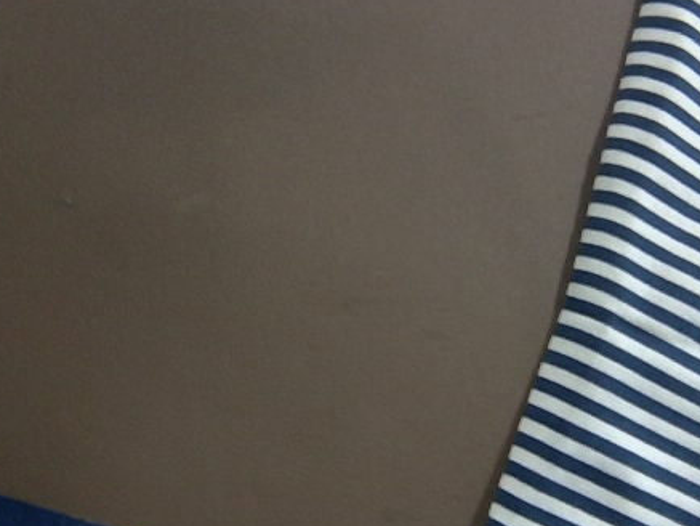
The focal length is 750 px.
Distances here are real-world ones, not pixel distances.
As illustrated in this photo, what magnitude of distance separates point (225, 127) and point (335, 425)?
0.244 ft

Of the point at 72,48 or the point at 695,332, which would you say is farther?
the point at 72,48

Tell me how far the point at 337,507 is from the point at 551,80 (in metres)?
0.111

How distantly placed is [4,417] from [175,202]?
61 millimetres

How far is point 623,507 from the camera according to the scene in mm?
157

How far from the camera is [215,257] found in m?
0.175

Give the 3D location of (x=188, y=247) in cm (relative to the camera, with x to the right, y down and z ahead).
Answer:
(-3.7, -0.3, 17.6)

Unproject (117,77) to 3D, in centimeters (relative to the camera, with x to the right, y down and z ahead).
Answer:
(-5.5, -4.4, 18.4)

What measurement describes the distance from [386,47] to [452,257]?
0.176 feet

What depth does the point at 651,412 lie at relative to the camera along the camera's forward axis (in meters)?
0.161

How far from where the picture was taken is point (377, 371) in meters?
0.168

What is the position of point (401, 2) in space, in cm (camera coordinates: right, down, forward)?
(1.3, -6.4, 18.2)

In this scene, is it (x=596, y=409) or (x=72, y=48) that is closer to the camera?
(x=596, y=409)

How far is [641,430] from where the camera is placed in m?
0.160

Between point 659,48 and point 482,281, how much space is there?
7.1cm

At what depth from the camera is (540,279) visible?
6.67 inches

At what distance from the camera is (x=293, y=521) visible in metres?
0.164

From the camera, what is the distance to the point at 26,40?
0.613ft

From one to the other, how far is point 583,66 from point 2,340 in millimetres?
150

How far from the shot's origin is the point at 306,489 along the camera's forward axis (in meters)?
0.165
